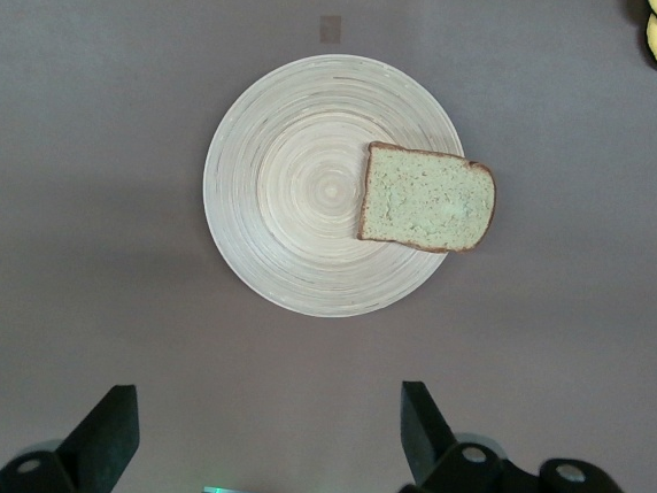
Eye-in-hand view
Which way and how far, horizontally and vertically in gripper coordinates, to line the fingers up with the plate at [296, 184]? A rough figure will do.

Right by 1 cm and up by 8 cm.

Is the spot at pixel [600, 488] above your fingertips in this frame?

No.

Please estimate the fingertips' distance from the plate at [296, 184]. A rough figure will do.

Around 39 cm.

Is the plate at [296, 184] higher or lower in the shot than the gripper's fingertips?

Higher.

